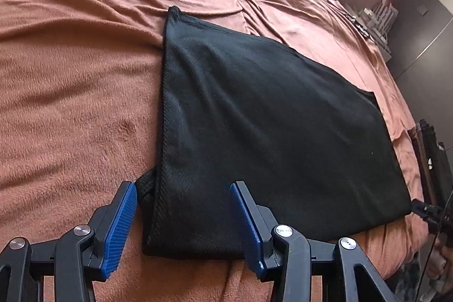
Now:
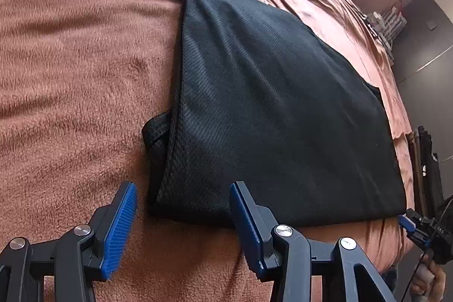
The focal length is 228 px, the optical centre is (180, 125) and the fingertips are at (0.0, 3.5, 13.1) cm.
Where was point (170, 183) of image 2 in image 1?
[157, 230]
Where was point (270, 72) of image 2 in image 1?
[252, 110]
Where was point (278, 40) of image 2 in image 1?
[259, 74]
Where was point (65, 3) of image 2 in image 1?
[57, 72]
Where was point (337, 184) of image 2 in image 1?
[327, 204]
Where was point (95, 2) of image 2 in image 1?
[83, 69]
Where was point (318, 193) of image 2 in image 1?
[304, 217]
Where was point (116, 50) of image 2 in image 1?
[106, 115]
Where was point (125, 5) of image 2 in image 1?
[110, 68]
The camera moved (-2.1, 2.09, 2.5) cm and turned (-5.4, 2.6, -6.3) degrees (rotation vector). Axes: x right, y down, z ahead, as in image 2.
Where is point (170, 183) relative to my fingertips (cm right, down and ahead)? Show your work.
Same point in image 1: (157, 230)
Lens distortion: small
Corrected for the turn = (157, 230) rotated by (5.4, -2.6, 6.3) degrees = (138, 202)
Parallax in x = 138 − 170 = -32 px
Pixels from centre = 138 − 180 = -42 px
Depth = (focal length × move right − pixels from centre × move ahead) / parallax = (228 × (-2.1) − (-42) × 2.5) / (-32) = (-478.8 − (-105)) / (-32) = -373.8 / (-32) = 11.7 cm
Right of the camera = (x − centre x) × depth / focal length = (170 − 180) × 11.7 / 228 = -0.5 cm
Down from the camera = (y − centre y) × depth / focal length = (183 − 125) × 11.7 / 228 = 3.0 cm
From the fingertips = (right, down, depth) − fingertips = (-0.5, 3.0, 11.7) − (0.0, 3.5, 13.1) = (-0.5, -0.5, -1.4) cm
Between the fingers? yes
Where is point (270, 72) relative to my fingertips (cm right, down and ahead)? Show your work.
Same point in image 1: (252, 110)
Lens distortion: too large to triangulate
Depth ≈ 20.0 cm
Right of the camera ≈ 8.6 cm
Down from the camera ≈ -5.1 cm
From the fingertips = (right, down, depth) − fingertips = (8.6, -5.1, 20.0) − (0.0, 3.5, 13.1) = (8.6, -8.6, 6.9) cm
Between the fingers? no
